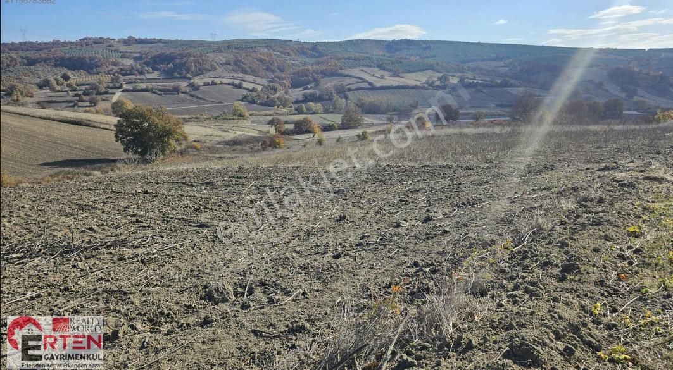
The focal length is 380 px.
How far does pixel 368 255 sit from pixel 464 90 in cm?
8058

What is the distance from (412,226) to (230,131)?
45.6 metres

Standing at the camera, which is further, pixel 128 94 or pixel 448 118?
pixel 128 94

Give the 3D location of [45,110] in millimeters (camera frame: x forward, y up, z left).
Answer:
(48281, 9488, 36906)

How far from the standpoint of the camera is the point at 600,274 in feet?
14.1

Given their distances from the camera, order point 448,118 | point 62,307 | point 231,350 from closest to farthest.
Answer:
point 231,350 < point 62,307 < point 448,118

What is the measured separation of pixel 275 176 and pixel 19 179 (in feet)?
52.7

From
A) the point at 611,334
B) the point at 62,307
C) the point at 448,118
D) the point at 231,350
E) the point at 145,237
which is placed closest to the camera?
the point at 611,334

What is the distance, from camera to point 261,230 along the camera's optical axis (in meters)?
7.80

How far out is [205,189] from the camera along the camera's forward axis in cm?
1130

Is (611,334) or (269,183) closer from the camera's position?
(611,334)

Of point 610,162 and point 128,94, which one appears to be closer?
point 610,162

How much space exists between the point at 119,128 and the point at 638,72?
82.6 meters

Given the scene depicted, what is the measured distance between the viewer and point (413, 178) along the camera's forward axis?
1192cm

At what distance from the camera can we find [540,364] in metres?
2.96

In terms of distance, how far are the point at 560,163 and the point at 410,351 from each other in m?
11.7

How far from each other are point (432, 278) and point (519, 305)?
131 centimetres

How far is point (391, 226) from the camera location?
24.6 ft

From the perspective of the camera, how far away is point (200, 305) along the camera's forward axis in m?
4.91

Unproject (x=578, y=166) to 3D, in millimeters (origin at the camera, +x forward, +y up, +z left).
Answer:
(11641, 562, -7405)

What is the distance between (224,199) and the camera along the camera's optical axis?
10.1 m

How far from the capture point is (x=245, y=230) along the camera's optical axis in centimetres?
778

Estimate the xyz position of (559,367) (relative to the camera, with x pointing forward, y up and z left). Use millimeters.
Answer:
(2932, -1411, -1723)
